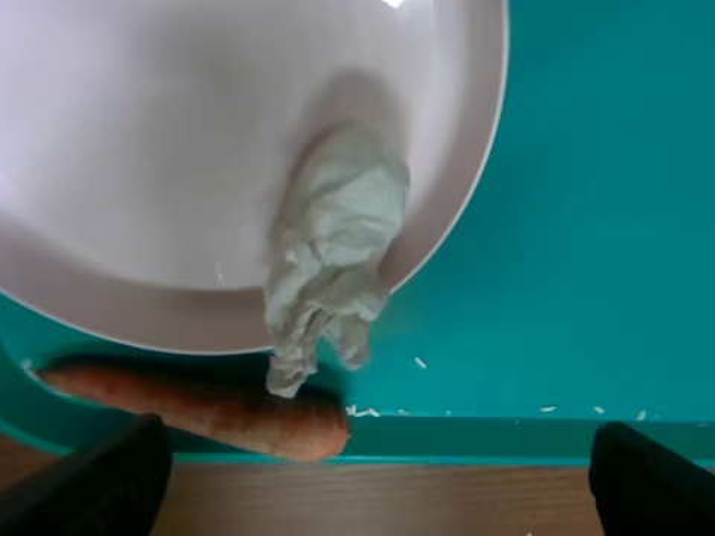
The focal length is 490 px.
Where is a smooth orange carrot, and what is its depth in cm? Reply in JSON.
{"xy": [294, 429], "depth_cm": 19.2}
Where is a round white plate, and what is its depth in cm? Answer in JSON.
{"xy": [115, 118], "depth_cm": 15.2}
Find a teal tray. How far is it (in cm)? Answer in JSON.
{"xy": [635, 288], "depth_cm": 19.9}
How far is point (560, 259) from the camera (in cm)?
19.1
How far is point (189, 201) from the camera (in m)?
0.166
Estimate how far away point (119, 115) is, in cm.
15.1
